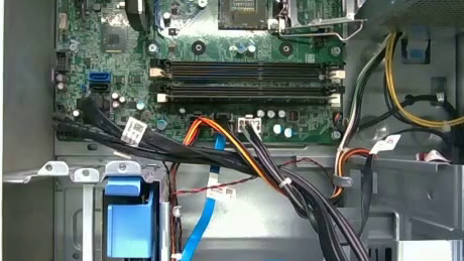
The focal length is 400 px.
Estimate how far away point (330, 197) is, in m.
0.32
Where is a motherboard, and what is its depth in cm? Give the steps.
Pixel: (199, 0)
Edge pixels: (57, 14), (343, 19)
Size in pixels = sqrt((343 - 57)^2 + (19 - 14)^2) = 286 px
Physical size: about 23.5 cm
Distance from the camera = focal length * physical size / size in pixels = 400 * 23.5 / 286 = 32.9 cm
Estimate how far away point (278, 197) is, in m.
0.36
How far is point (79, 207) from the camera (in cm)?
35.0
